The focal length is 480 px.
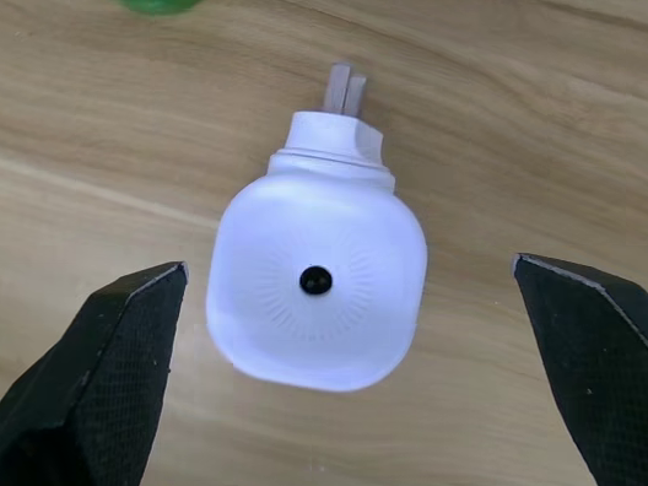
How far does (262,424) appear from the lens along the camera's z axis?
187 mm

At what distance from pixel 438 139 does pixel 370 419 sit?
109 mm

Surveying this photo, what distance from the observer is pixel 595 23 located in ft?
0.55

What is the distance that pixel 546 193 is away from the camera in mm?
177

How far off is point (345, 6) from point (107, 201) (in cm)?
11.0

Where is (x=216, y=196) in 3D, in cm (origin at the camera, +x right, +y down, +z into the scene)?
(-3.9, -1.6, 17.2)

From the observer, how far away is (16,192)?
16.8cm

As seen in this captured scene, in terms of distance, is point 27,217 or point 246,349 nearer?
point 246,349

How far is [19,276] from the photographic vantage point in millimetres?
173

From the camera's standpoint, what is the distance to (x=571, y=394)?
0.08m

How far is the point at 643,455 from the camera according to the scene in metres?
0.07

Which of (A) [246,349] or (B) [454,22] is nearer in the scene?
(A) [246,349]

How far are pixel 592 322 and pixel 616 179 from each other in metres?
0.12

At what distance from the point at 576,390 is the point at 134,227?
0.15m

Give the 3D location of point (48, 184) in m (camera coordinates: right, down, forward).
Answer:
(-0.099, -0.021, 0.168)

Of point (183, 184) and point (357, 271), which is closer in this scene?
point (357, 271)

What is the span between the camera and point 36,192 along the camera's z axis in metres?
0.17

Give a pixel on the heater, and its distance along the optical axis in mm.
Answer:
(319, 280), 115 mm
